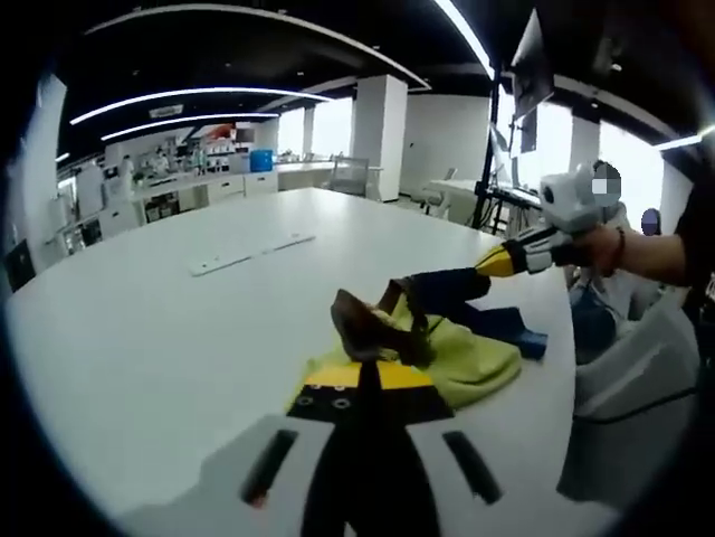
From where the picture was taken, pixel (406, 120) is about 435.2 cm away.
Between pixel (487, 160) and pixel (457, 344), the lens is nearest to pixel (457, 344).
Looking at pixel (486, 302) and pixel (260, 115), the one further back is pixel (260, 115).
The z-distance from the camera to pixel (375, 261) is 45.7 cm.
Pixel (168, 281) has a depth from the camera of 32.7 cm.
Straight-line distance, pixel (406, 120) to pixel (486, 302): 517.3 cm.
